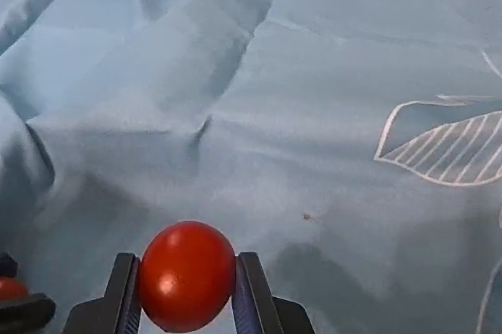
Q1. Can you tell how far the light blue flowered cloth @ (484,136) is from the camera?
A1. Its depth is about 163 mm.

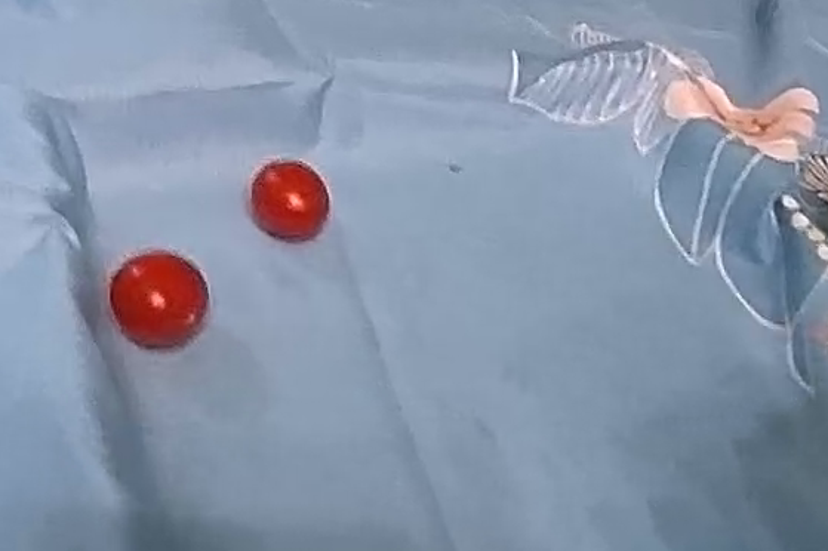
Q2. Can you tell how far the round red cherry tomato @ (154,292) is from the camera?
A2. Its depth is about 259 mm.

